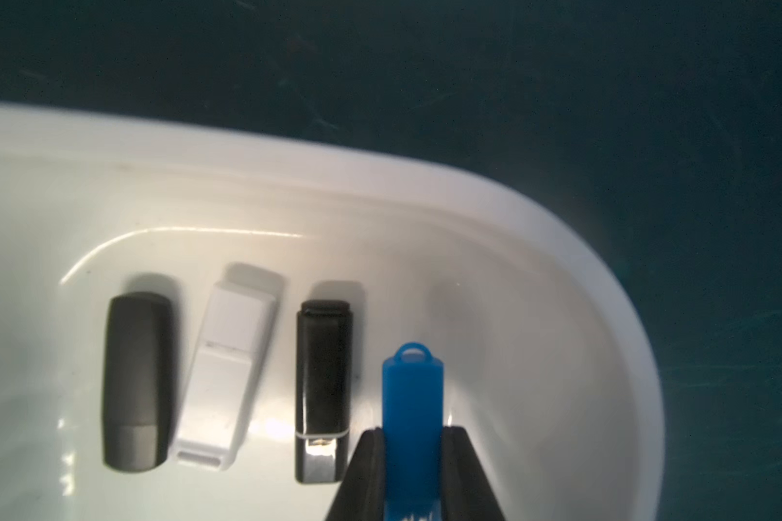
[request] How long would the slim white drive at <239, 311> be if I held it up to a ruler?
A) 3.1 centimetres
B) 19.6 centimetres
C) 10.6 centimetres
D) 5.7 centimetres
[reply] D) 5.7 centimetres
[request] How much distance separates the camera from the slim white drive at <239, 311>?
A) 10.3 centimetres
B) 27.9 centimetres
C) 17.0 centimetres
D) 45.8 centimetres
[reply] A) 10.3 centimetres
